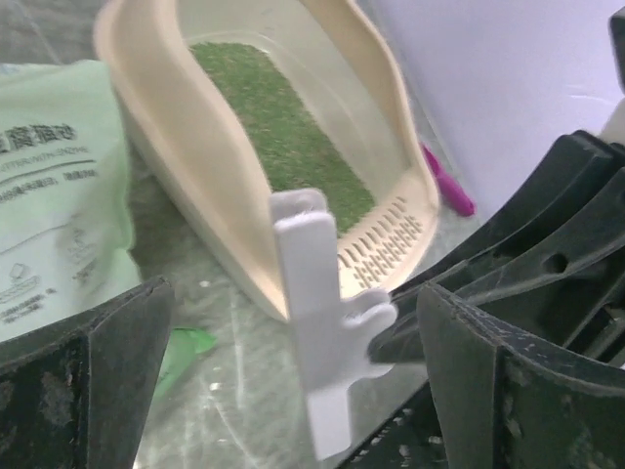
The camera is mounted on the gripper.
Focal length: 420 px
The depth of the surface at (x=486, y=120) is 700mm.
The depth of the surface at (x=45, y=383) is 77mm.
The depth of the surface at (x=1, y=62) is 364mm.
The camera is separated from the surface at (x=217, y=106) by 300mm.
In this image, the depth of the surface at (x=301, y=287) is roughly 145mm.
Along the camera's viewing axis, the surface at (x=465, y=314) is 107mm out.
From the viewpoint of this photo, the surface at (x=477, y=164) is 737mm away.
